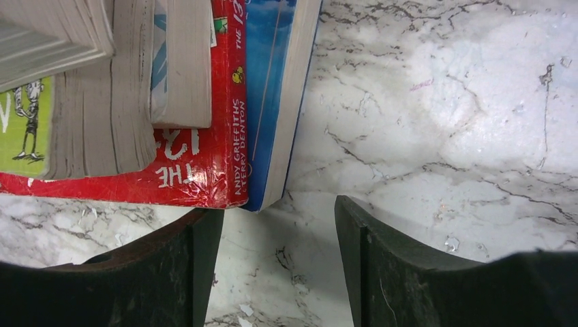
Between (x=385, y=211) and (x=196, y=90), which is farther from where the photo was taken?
(x=385, y=211)

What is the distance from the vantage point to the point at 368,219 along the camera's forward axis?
0.11 m

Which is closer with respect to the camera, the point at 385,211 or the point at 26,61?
the point at 26,61

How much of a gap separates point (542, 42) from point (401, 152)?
0.239 ft

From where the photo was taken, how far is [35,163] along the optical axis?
0.223ft

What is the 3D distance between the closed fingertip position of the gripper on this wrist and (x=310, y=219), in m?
0.02

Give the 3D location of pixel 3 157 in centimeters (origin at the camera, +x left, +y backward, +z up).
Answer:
(7.1, -7.2, 0.2)

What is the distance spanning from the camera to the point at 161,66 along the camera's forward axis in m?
0.09

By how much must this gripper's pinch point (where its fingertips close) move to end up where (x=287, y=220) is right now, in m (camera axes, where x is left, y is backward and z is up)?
(-0.005, -0.013, -0.012)

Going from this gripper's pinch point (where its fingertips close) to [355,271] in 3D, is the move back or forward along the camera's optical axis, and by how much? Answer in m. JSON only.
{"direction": "back", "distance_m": 0.044}

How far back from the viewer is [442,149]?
138 millimetres

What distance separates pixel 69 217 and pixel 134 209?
0.06 meters

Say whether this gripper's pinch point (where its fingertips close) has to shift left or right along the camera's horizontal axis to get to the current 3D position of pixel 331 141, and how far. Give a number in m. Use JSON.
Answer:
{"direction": "right", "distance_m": 0.027}

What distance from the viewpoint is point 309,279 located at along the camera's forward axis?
0.16 metres

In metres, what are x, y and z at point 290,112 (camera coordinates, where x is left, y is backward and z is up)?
(0.001, -0.135, 0.024)

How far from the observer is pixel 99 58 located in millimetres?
66

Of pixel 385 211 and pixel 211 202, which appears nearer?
pixel 211 202

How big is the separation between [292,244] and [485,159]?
10.4 centimetres

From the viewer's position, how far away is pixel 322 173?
154mm

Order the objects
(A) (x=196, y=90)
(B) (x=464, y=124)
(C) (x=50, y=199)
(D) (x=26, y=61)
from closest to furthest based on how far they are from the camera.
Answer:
(D) (x=26, y=61)
(A) (x=196, y=90)
(B) (x=464, y=124)
(C) (x=50, y=199)

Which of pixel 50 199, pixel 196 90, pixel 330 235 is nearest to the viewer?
pixel 196 90

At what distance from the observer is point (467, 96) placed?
0.437 feet

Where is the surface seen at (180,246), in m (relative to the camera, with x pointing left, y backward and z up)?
(0.034, -0.092, -0.025)

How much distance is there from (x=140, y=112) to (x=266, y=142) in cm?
5.1

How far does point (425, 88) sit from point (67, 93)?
13.6cm

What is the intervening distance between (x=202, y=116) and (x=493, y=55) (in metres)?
0.13

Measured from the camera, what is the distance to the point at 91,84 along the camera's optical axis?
0.07 metres
